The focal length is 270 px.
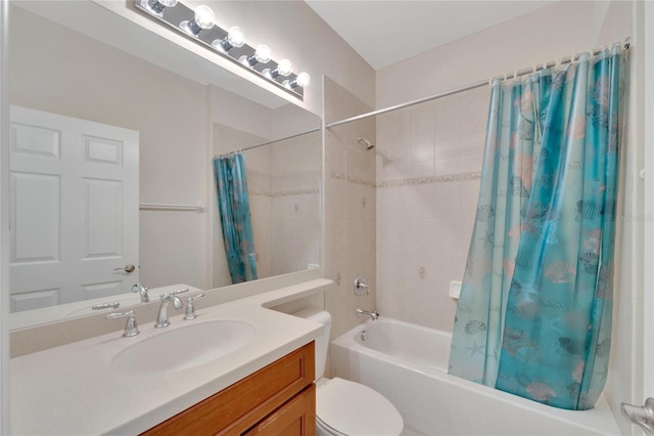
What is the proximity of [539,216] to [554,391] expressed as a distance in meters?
0.78

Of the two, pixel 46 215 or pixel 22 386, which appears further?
pixel 46 215

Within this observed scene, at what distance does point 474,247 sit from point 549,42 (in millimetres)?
1443

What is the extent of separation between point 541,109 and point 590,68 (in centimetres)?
21

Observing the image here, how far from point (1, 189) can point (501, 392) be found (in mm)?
1748

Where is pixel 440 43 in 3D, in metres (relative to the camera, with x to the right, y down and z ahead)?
(0.88, -1.35, 2.07)

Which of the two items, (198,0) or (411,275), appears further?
(411,275)

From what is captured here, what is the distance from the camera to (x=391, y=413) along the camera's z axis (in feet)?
4.06

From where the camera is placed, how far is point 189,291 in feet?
3.61

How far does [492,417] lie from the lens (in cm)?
124

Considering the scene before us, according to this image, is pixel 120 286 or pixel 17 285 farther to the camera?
pixel 120 286

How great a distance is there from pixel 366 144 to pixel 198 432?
6.68 feet

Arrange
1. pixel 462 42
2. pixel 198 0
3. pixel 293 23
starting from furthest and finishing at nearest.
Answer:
pixel 462 42 > pixel 293 23 > pixel 198 0

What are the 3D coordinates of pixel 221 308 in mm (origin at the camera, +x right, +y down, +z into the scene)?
(-452, 386, 1142)

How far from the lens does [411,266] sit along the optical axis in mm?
2207

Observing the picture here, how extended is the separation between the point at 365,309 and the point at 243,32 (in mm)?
2043

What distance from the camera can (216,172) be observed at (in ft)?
4.03

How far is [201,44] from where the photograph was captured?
3.87ft

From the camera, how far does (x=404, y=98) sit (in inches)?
90.2

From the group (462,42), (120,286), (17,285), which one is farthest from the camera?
(462,42)

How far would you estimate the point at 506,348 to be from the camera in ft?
4.22

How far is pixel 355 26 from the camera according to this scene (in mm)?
1886

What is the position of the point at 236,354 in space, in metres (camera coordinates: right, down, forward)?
(-0.25, 0.38, 0.74)
